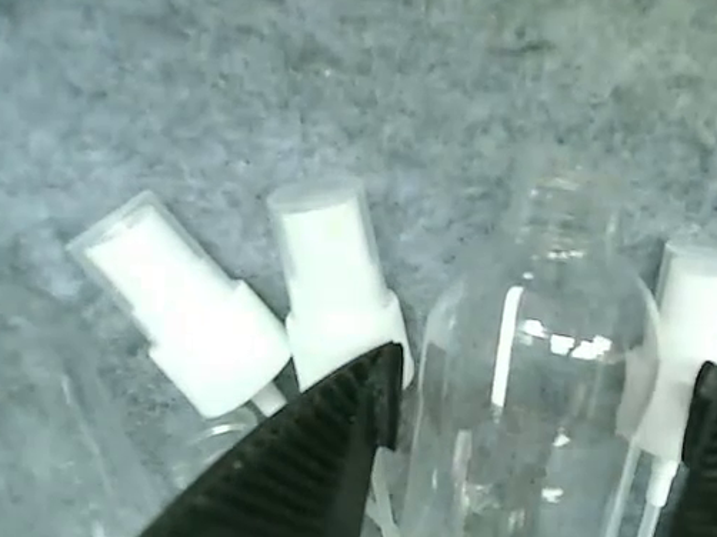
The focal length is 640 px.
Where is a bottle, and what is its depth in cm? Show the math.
Position in the image: (513, 327)
Edge pixels: (423, 357), (622, 396)
Size in the image = √((622 - 423)² + (396 - 357)²) = 203 px
True size ≈ 4.0 cm
Depth = focal length · true size / size in the image = 640 · 4.0 / 203 = 12.6 cm
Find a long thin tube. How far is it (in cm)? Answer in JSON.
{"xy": [653, 513], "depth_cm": 14.4}
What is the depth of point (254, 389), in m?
0.12
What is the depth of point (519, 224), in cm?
12.8
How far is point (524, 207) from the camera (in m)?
0.13
